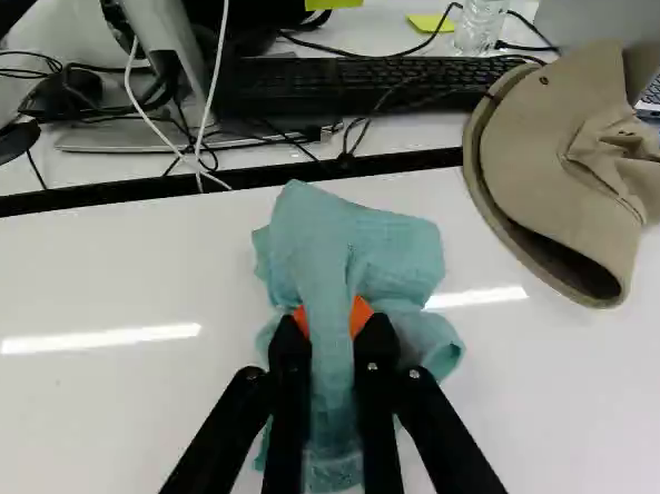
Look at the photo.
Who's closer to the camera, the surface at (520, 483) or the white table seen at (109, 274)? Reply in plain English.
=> Looks like the surface at (520, 483).
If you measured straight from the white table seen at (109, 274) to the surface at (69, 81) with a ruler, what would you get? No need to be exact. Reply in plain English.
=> They're about 0.29 m apart.
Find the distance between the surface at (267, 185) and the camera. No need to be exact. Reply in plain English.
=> Somewhere near 0.30 m.
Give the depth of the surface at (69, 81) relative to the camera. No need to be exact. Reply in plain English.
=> Its depth is about 0.33 m.
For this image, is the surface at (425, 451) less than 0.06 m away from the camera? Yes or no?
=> No
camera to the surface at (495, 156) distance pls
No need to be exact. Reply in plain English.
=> I'd estimate 0.29 m.
